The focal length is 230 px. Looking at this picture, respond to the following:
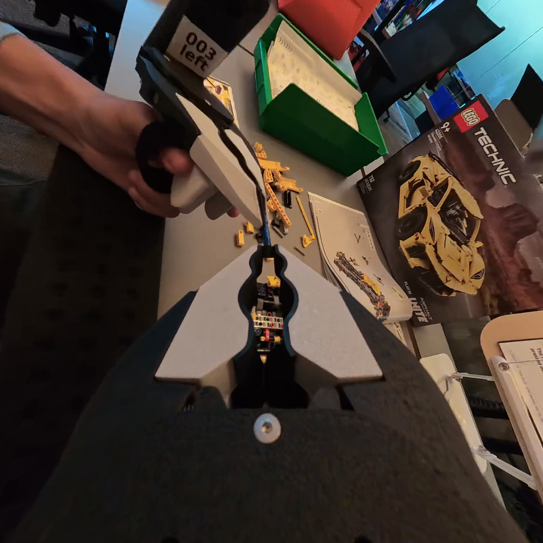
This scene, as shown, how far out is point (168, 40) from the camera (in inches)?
6.80

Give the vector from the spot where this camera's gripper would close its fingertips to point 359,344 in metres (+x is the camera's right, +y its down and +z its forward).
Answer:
(0.029, 0.039, -0.079)

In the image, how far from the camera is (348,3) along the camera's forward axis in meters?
0.70

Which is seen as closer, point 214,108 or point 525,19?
point 214,108

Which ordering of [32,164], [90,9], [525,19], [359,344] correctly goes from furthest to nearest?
1. [525,19]
2. [32,164]
3. [90,9]
4. [359,344]

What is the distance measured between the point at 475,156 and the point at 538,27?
16.274 feet

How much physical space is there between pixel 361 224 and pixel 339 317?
507 millimetres

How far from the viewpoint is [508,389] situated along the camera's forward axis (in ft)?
1.11

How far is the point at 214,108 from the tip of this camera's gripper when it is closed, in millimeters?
128

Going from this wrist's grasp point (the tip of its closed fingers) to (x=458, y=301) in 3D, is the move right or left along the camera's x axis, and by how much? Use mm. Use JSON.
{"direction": "right", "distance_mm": 364}

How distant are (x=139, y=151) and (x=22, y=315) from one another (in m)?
0.14

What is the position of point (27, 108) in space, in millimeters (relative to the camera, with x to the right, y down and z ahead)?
(-206, -138, 192)

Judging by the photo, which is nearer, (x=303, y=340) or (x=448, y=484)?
(x=448, y=484)

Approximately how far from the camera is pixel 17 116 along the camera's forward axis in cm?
20.1

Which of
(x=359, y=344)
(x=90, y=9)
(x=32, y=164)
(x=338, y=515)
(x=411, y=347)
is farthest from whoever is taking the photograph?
(x=32, y=164)

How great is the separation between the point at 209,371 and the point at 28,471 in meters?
0.18

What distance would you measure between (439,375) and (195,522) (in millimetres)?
619

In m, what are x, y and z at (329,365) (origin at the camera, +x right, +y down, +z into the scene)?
(0.017, 0.028, 0.067)

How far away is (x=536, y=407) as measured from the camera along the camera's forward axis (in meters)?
0.33

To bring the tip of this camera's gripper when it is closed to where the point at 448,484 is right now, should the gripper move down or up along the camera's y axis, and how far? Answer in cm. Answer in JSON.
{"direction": "down", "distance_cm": 5.4}

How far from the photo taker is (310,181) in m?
0.48

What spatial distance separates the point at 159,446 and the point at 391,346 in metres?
0.07

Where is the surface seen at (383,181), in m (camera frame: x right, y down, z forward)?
(0.268, -0.214, 0.544)

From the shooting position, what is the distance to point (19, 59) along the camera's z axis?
0.18m

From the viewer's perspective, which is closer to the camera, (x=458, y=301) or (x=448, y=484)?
(x=448, y=484)

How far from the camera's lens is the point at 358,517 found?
0.04 meters

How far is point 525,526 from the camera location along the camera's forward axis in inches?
61.05
